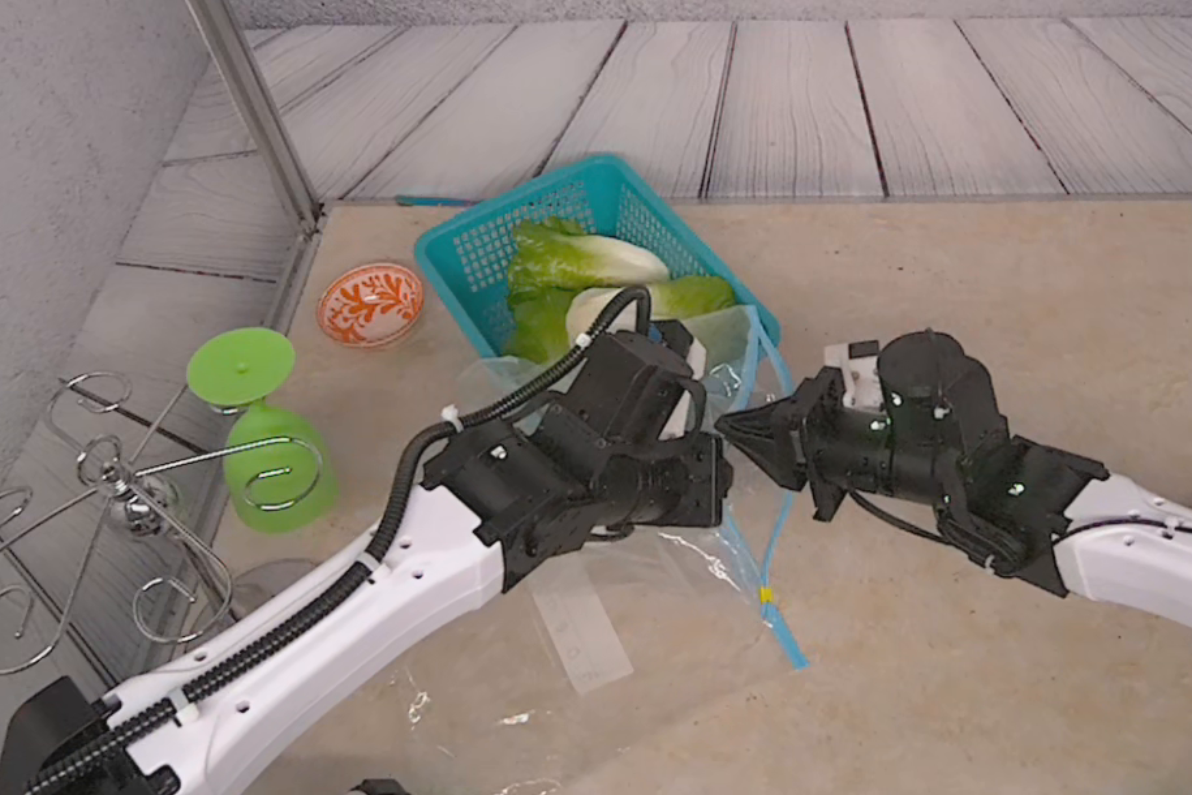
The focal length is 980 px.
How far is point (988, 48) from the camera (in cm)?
111.8
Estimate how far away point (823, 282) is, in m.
1.171
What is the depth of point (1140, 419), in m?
1.032
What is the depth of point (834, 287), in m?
1.162
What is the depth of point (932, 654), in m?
0.877
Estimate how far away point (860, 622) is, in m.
0.894
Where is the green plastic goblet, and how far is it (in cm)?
(280, 475), 68.0 cm
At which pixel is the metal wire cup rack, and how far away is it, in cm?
(136, 490), 65.0 cm
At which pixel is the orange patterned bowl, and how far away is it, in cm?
(374, 303), 111.1 cm
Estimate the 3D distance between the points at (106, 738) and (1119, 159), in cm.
116.8
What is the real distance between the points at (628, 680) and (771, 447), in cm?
29.8
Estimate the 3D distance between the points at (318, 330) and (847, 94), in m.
0.648
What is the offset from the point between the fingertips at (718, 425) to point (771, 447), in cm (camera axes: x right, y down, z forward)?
3.8, 0.6, -6.7
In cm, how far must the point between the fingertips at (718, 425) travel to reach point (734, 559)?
10.5
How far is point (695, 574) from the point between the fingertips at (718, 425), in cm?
11.9
